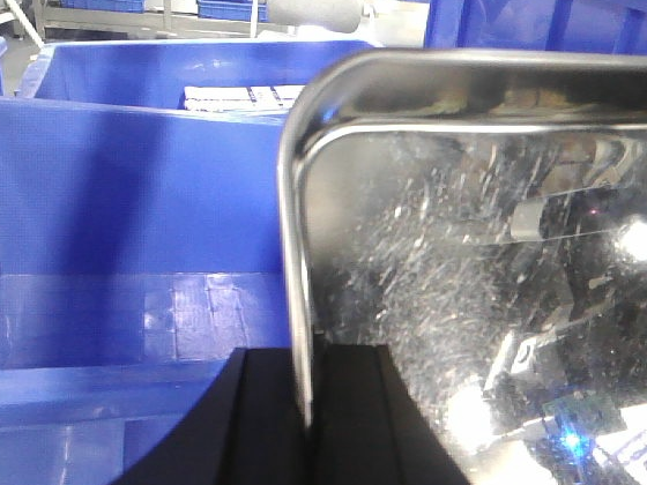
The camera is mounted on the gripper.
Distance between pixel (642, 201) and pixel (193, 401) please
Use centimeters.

19.2 centimetres

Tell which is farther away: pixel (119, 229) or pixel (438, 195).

pixel (119, 229)

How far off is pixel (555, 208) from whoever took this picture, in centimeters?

19.9 centimetres

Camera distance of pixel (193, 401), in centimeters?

24.7 centimetres

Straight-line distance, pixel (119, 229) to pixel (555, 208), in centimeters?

43.1 centimetres

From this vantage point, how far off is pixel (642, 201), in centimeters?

21.0 centimetres

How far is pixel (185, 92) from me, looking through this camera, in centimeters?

76.0 centimetres

